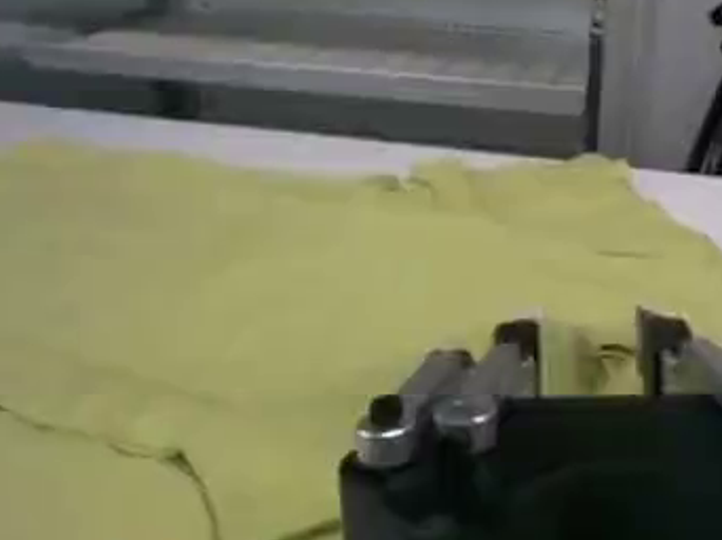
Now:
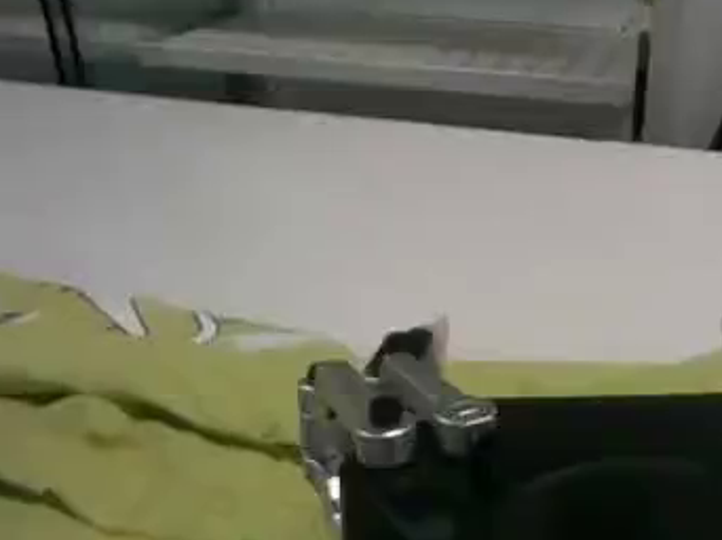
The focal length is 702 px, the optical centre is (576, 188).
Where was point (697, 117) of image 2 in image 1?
[674, 130]
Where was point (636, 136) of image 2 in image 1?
[590, 150]
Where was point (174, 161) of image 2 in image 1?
out of view
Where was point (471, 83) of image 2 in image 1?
[405, 90]
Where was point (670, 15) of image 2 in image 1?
[642, 18]
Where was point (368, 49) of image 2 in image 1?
[294, 53]
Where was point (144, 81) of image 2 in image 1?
[45, 88]
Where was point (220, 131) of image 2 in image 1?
[28, 146]
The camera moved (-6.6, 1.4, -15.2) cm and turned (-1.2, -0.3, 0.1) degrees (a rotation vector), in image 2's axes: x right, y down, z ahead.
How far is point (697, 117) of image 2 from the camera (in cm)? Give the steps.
Same point in image 1: (674, 130)
Lens distortion: small
Without the rotation = (674, 130) rotated by (1.2, 0.3, -0.1) degrees = (678, 115)
Shift in x = 678 - 697 = -19 px
Pixels from centre = 678 - 576 = 102 px
Depth = (focal length * move right - pixels from centre * move ahead) / shift = (702 * (-6.6) - 102 * (-15.2)) / (-19) = (-4633.2 - (-1550.4)) / (-19) = -3082.8 / (-19) = 162.3 cm
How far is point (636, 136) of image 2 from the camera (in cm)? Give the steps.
Same point in image 1: (590, 150)
Lens distortion: small
Without the rotation = (590, 150) rotated by (1.2, 0.3, -0.1) degrees = (594, 135)
Shift in x = 594 - 636 = -42 px
Pixels from centre = 594 - 576 = 18 px
Depth = (focal length * move right - pixels from centre * move ahead) / shift = (702 * (-6.6) - 18 * (-15.2)) / (-42) = (-4633.2 - (-273.6)) / (-42) = -4359.6 / (-42) = 103.8 cm
